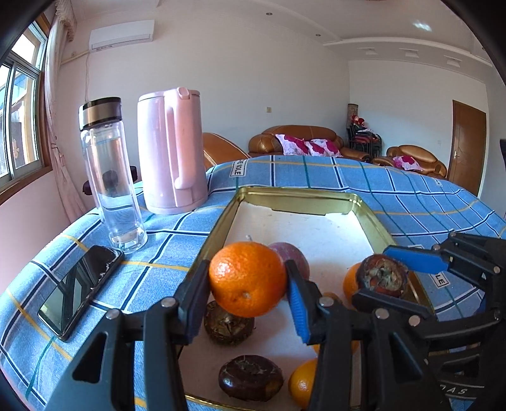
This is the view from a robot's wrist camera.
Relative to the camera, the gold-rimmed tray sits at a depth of 27.0 cm.
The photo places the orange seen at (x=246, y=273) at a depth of 9.5 cm.
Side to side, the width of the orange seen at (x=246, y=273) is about 4.2 cm.
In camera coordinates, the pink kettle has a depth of 25.8 cm.
